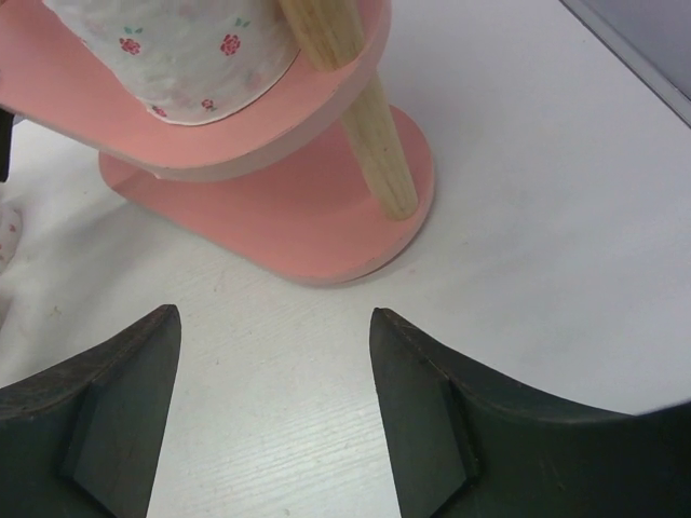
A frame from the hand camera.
Q: Are the parallel jaws to the left of the dotted roll at <174, 53>? Reply YES or NO.
A: NO.
Q: In image terms, is the needed movement of the light wooden post at <364, 118> to the left or to the right to align it with the gripper?
A: Left.
Q: Does pushing the gripper 40 cm ahead make its fingertips undershoot the light wooden post at <364, 118>? Reply YES or NO.
A: NO.
